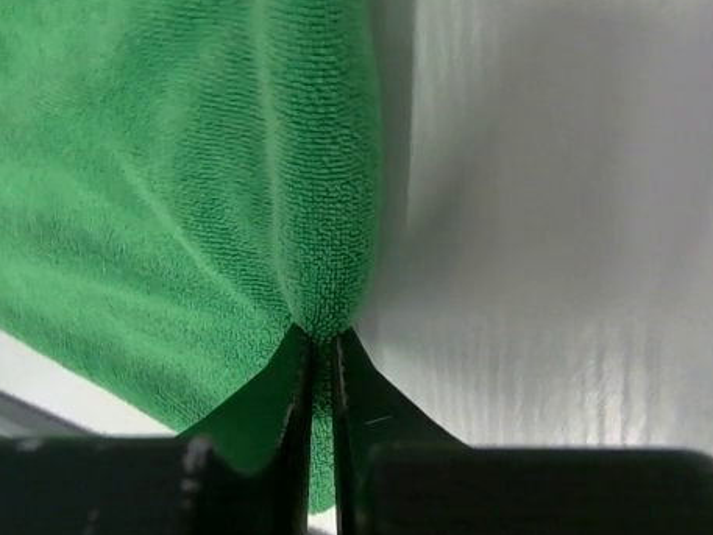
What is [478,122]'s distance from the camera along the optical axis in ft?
0.384

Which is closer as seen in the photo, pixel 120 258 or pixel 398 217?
pixel 398 217

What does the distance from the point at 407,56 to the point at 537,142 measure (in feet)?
0.095

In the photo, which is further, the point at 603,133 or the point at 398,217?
the point at 398,217

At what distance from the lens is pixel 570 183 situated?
11.4 cm

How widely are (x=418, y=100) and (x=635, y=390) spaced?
0.244 feet

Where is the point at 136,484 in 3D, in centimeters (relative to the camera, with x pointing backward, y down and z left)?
(-3.5, 1.2, 1.3)

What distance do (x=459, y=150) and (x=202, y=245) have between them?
0.073 metres

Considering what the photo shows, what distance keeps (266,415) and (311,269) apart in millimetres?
51

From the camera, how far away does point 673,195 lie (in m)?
0.106

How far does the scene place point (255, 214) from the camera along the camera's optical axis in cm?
14.6

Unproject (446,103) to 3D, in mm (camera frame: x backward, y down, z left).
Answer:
(-118, -31, -17)

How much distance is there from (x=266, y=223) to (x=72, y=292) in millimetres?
103

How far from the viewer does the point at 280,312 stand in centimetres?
15.7

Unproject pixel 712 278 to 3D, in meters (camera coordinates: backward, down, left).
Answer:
(-0.111, 0.002, -0.062)

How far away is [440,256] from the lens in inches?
5.40

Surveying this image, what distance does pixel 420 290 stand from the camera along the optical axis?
14.5 centimetres

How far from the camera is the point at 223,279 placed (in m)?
0.162

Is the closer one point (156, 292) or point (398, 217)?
point (398, 217)

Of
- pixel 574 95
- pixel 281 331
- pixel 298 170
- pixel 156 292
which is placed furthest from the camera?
pixel 156 292

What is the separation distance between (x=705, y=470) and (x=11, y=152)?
20.3 cm

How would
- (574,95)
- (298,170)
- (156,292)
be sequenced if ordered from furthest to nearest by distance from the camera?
(156,292) → (298,170) → (574,95)

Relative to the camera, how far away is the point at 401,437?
0.269 ft
